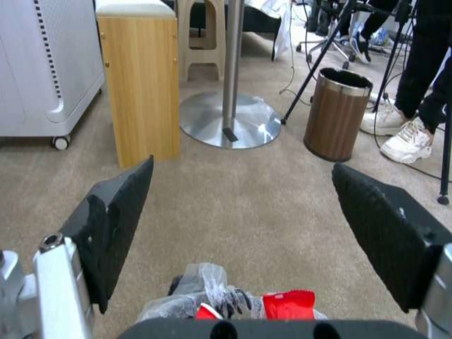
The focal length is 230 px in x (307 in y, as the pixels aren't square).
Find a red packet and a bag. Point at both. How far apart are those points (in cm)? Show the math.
Red packet: at (287, 303), depth ≈ 23.6 cm
Bag: at (207, 292), depth ≈ 25.3 cm
Offset across the image ≈ 8.4 cm
Depth offset = 25.3 - 23.6 = 1.7 cm
Distance = √(offset across the image² + depth offset²) = √(8.4² + 1.7²) = 8.6 cm
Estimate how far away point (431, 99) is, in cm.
97.5
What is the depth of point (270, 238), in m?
0.68
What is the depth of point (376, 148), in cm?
106.3
